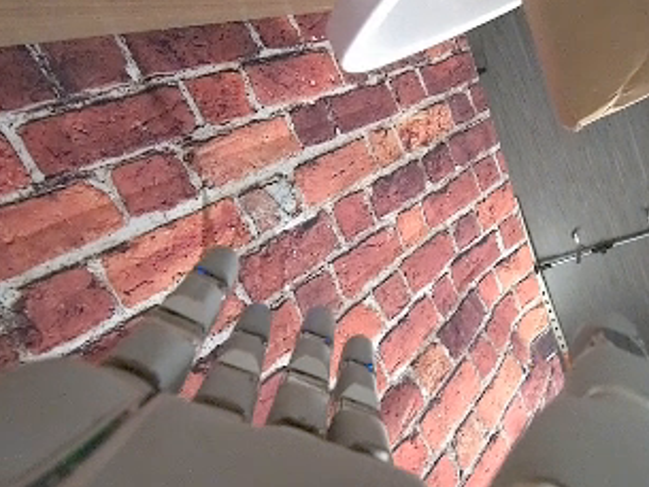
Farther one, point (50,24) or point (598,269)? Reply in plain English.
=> Measured from the camera, the farther of point (50,24) and point (598,269) is point (598,269).
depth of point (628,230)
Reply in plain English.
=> In camera coordinates, point (628,230) has a depth of 186 cm.
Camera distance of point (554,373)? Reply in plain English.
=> Point (554,373) sits 103 cm from the camera.
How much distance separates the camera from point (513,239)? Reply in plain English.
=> The scene depth at point (513,239) is 107 cm.
